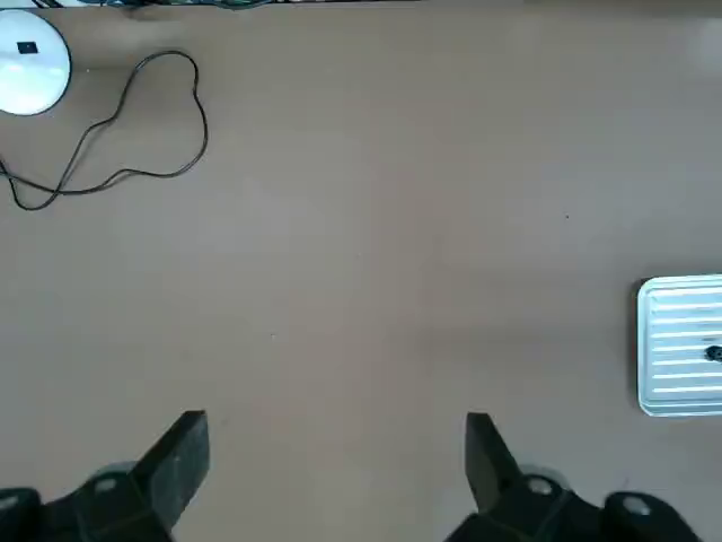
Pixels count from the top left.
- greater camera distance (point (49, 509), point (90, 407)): point (90, 407)
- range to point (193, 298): 25.3 inches
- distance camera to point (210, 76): 24.5 inches
